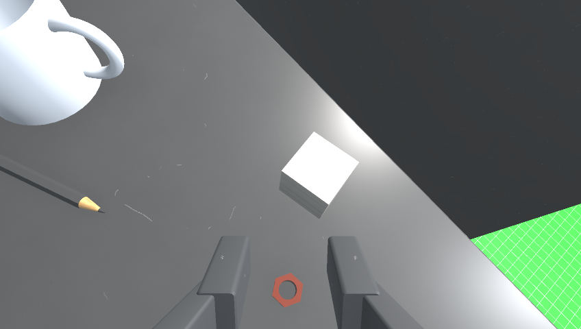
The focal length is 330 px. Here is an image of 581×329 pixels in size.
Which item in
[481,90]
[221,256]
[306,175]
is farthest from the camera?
[481,90]

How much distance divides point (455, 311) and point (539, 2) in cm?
35.5

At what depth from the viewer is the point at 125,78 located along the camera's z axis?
0.948 feet

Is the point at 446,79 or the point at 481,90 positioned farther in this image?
the point at 446,79

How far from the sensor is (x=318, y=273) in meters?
0.236

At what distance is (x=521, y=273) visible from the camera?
3.770 feet

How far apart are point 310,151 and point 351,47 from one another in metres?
0.498

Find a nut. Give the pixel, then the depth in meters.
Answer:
(297, 290), 0.220 meters

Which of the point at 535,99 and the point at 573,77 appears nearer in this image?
the point at 573,77

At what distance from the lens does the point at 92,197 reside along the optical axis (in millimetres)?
245

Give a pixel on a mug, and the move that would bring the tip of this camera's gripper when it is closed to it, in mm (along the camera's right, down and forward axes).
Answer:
(48,62), offset (-168, -103, 112)

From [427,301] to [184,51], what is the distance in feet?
0.963

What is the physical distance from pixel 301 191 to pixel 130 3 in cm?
26.3

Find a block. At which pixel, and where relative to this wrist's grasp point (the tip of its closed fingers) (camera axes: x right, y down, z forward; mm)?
(316, 174), offset (19, -25, 108)

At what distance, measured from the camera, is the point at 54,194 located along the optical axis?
0.775ft

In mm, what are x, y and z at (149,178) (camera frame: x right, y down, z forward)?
(-110, 11, 254)

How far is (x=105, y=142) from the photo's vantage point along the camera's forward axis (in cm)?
26.3

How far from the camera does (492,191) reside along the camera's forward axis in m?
0.580

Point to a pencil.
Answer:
(47, 184)

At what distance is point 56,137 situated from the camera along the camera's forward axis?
0.262 metres

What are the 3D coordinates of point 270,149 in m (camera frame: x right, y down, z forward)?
(-0.017, -0.012, 0.272)
